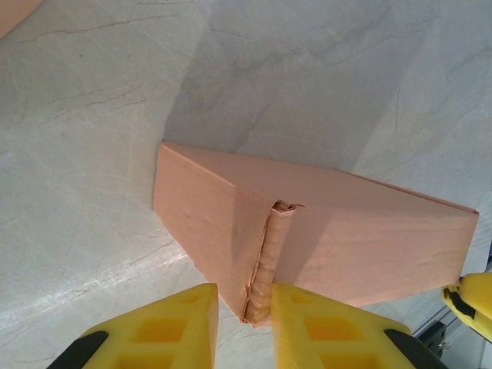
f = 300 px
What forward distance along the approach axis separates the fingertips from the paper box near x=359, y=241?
~2.0 centimeters

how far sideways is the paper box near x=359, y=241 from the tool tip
right by 4.2 centimeters

